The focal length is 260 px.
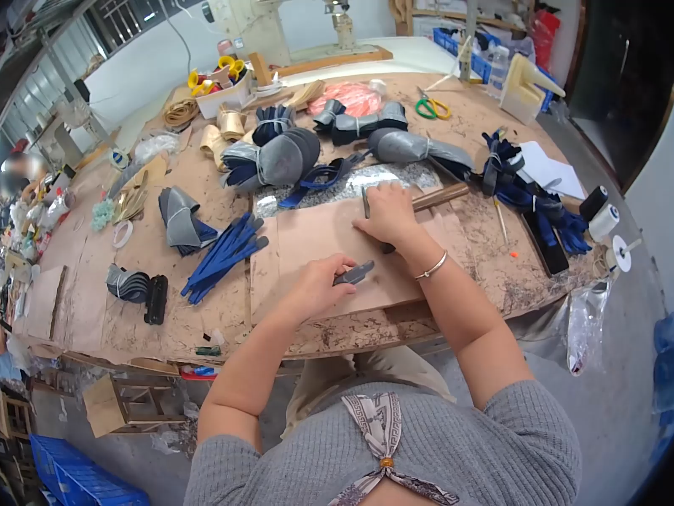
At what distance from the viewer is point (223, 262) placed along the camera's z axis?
464 mm

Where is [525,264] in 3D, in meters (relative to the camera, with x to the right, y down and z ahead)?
(0.374, 0.024, 0.414)

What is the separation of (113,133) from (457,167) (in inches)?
59.25

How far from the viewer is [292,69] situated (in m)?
0.778

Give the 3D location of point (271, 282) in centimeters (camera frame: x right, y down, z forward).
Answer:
(-11.3, 5.1, 44.0)

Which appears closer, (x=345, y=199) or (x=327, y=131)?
(x=345, y=199)

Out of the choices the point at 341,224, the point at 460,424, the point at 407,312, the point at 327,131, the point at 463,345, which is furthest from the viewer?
the point at 327,131

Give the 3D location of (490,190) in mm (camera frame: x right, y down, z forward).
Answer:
(326, -131, 469)

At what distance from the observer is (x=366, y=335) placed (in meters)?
0.403

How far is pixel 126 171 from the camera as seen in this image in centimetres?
64.4

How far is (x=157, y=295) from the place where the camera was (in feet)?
1.501

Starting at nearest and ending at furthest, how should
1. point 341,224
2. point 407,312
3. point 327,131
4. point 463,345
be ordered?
point 463,345
point 407,312
point 341,224
point 327,131

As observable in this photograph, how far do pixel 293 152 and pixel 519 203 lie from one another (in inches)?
19.07

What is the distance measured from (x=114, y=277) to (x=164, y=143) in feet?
1.577

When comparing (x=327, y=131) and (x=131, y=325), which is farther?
(x=327, y=131)

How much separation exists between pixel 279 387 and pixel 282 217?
905 millimetres

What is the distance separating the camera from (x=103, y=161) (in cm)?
74.8

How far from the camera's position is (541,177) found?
448 mm

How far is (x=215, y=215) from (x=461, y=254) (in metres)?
0.523

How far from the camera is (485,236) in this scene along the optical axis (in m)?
0.452

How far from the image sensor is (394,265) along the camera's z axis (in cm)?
42.8

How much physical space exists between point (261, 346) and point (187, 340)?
213mm

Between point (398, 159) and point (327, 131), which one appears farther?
point (327, 131)
